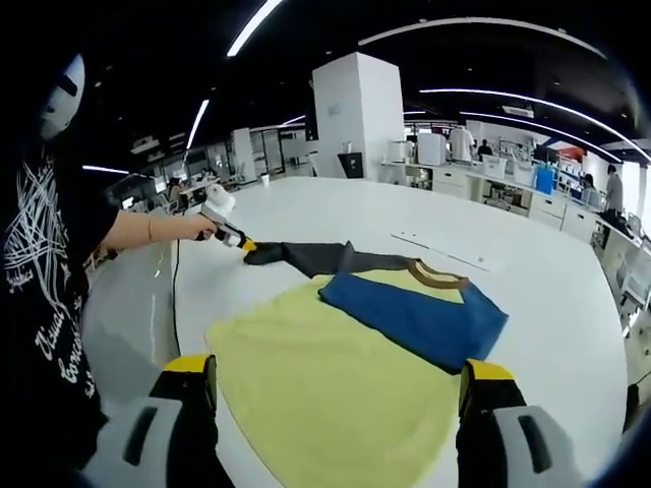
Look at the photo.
Need the closer of point (397, 173) and point (409, 159) to the camera. Answer: Point (409, 159)
Distance of point (340, 384) relative to point (409, 404)? Answer: 8.9cm
What is the range offset of point (175, 163) behind point (409, 404)? Answer: 430.2cm
Is the distance from the camera to point (344, 201) greater than the distance to point (340, 384)? (Y/N) Answer: Y
